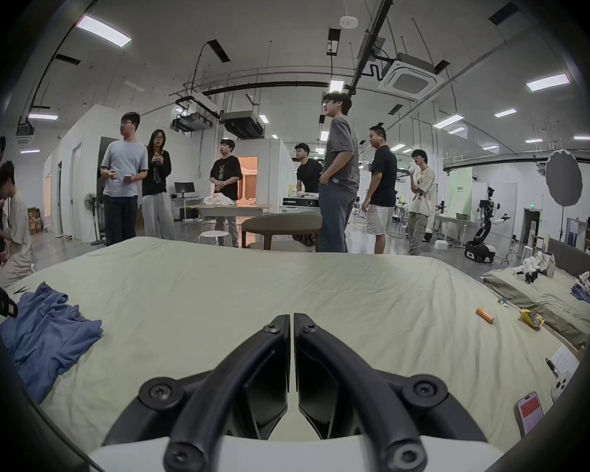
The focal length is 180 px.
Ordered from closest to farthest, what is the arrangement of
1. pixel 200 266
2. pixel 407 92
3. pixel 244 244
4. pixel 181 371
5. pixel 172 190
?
pixel 181 371, pixel 200 266, pixel 244 244, pixel 407 92, pixel 172 190

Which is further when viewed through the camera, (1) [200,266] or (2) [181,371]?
(1) [200,266]

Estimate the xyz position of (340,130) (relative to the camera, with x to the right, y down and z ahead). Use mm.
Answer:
(347, -811, 1240)

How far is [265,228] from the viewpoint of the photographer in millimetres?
1148

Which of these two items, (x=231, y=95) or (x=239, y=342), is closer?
(x=239, y=342)

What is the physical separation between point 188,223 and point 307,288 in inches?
222.14

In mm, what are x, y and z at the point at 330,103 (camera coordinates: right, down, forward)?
(309, -1166, 1331)

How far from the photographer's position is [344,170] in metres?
1.35

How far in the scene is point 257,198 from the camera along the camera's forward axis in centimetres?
696.0

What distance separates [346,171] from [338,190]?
0.544 ft

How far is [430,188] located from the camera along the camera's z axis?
1948 mm

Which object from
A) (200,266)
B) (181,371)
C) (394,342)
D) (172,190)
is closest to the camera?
(181,371)

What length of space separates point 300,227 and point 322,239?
0.41 meters

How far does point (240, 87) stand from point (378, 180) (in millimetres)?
4392

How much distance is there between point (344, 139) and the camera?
4.069 feet

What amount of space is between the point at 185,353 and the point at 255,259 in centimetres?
56.1

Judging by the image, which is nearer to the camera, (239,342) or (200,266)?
(239,342)

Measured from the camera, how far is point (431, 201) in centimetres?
197.4

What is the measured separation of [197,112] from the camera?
4567mm

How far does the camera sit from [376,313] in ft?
1.40

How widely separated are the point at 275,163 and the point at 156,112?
19.317 ft

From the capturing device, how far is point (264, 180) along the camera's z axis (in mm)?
6782

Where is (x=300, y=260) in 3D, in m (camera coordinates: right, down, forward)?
(0.026, 0.111, 0.826)
